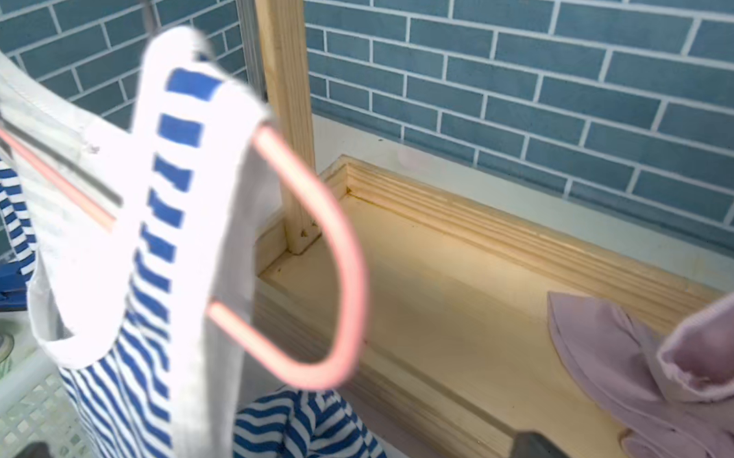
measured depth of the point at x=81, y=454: 35.8 centimeters
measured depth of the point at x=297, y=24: 41.0 centimeters
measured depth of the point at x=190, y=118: 8.7 centimeters
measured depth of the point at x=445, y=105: 72.2 centimeters
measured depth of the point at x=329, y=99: 83.5 centimeters
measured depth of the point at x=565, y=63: 60.4 centimeters
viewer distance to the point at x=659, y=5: 52.6 centimeters
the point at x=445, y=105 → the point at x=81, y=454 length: 61.4 centimeters
